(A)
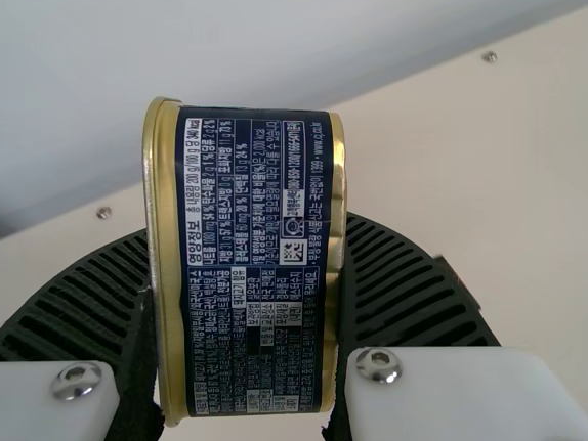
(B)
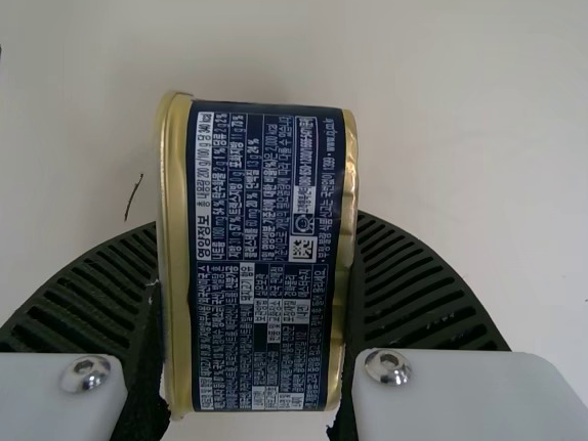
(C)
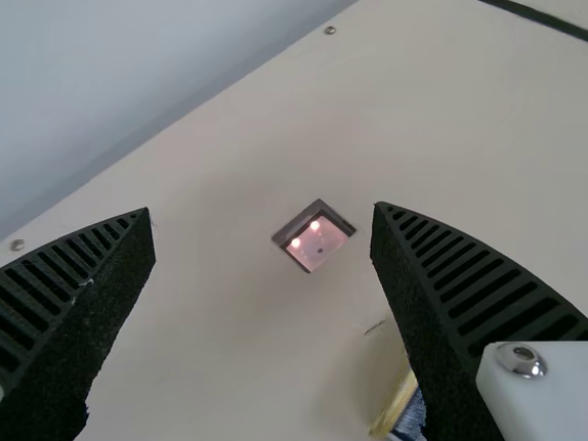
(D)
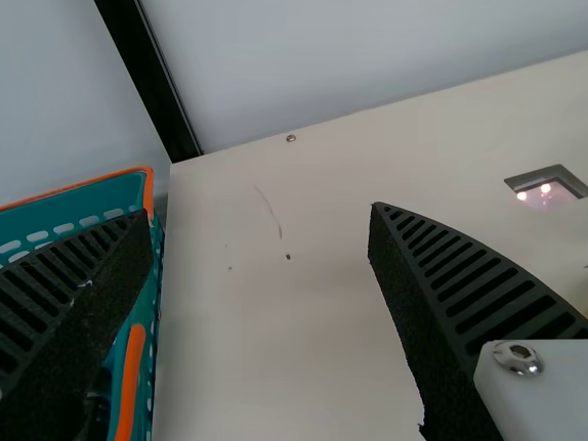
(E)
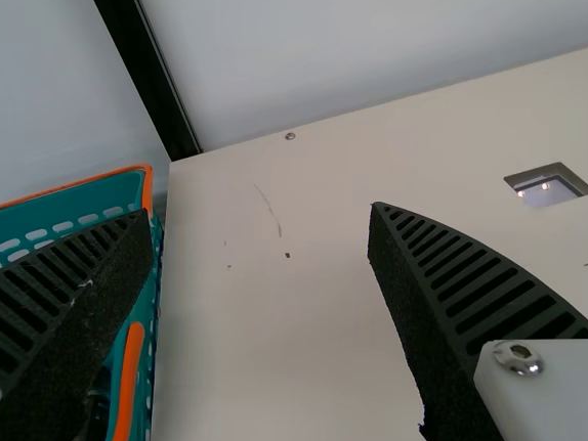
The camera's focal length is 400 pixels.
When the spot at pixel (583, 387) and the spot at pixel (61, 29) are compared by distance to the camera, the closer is the spot at pixel (583, 387).
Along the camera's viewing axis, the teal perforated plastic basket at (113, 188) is 18.8 inches out.
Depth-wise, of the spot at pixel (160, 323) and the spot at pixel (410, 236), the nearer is the spot at pixel (410, 236).
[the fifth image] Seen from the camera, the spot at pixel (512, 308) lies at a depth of 3.3 inches.
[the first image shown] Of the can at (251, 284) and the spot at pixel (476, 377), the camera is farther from the can at (251, 284).
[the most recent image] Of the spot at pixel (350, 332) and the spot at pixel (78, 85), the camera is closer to the spot at pixel (350, 332).
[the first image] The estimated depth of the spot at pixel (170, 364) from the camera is 4.0 inches.
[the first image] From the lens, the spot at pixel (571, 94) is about 15.4 inches away.
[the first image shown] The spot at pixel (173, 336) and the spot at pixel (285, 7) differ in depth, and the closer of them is the spot at pixel (173, 336).
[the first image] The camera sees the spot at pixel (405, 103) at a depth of 16.1 inches.
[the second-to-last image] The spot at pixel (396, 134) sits 19.6 inches from the camera.
